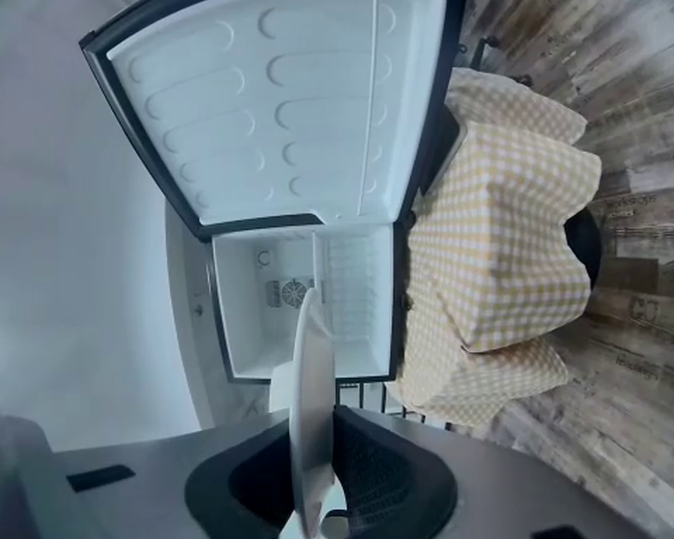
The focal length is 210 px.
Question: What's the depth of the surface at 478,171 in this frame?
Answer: around 23.7 cm

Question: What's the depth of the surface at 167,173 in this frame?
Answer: around 28.9 cm

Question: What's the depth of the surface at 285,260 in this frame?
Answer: around 67.1 cm

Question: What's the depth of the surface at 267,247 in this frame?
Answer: around 66.6 cm

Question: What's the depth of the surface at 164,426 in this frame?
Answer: around 131.2 cm

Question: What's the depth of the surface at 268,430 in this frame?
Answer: around 6.4 cm

